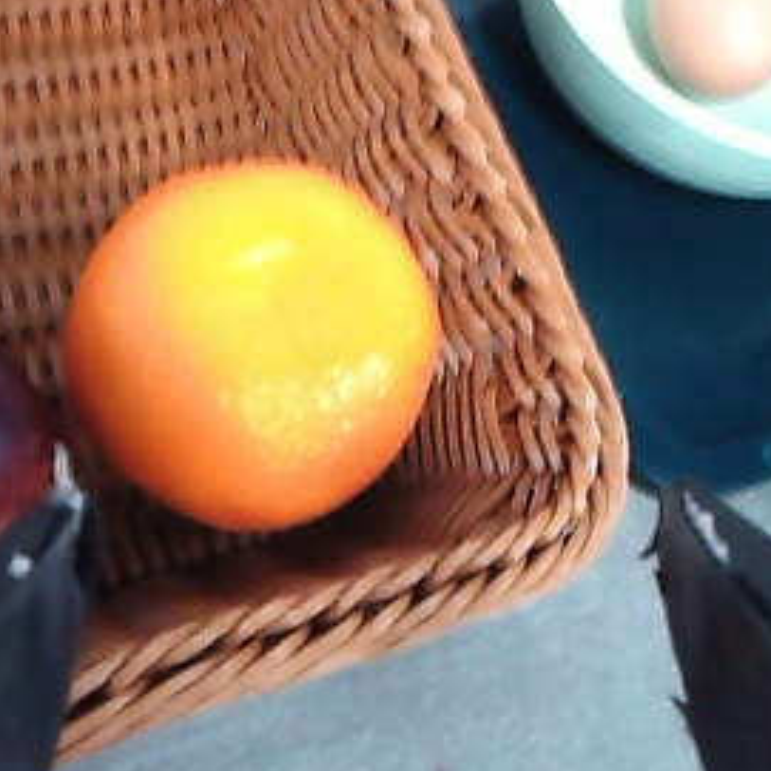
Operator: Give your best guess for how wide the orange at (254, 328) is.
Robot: ~2.9 inches
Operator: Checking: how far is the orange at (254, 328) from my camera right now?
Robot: ~9.7 inches
